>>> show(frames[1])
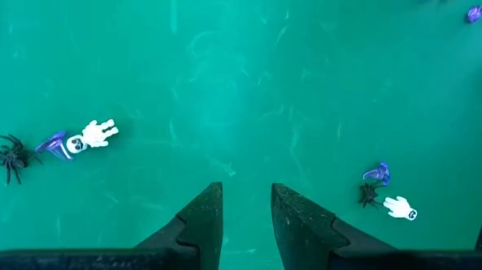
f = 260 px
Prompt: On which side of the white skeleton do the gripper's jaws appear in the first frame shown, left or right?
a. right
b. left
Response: a. right

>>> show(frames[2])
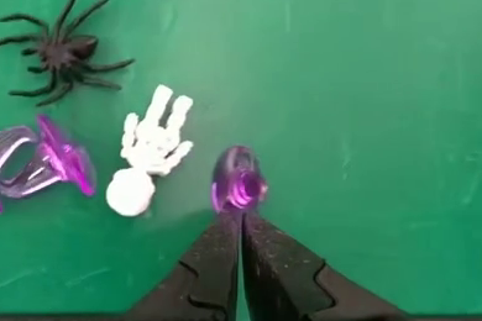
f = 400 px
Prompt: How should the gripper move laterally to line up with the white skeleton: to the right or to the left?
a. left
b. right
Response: a. left

